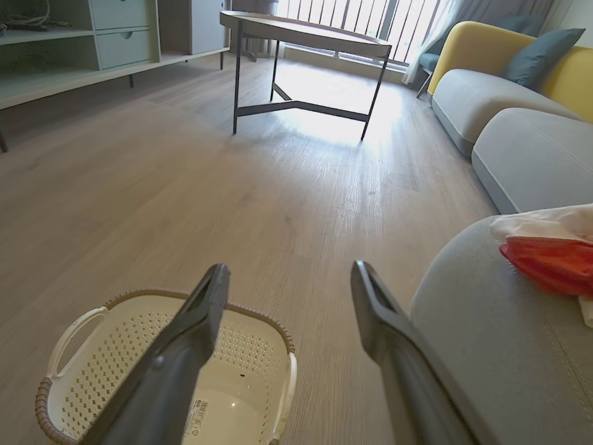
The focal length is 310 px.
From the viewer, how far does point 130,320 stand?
46.9cm

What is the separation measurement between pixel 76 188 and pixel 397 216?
41.28 inches

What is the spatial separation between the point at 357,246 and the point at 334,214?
0.526 ft

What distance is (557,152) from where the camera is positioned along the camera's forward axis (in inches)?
36.40

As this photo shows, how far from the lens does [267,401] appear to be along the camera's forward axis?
0.471 meters

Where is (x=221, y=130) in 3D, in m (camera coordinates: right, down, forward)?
(-0.360, -0.438, 1.456)

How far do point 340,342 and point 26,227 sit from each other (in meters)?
0.831

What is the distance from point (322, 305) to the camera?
2.331 feet

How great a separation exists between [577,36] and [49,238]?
2805mm

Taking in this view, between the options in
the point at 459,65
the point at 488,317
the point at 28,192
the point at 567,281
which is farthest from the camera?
the point at 459,65

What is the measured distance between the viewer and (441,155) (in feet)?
5.428

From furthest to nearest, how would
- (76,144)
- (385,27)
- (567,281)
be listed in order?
(385,27), (76,144), (567,281)

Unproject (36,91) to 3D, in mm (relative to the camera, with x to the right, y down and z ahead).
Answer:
(-920, -463, 1023)

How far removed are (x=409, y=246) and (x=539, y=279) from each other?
0.658 m

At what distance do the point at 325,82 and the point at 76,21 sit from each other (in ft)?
6.297

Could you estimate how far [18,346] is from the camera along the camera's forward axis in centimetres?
51.6

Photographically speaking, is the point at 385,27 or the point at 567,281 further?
the point at 385,27

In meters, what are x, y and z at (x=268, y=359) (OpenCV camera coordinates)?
(-0.043, 0.209, 0.466)

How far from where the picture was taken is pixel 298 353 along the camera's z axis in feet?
1.981

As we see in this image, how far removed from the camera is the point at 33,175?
3.057 ft

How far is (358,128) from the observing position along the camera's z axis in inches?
70.67

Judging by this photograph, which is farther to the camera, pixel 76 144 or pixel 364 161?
pixel 364 161
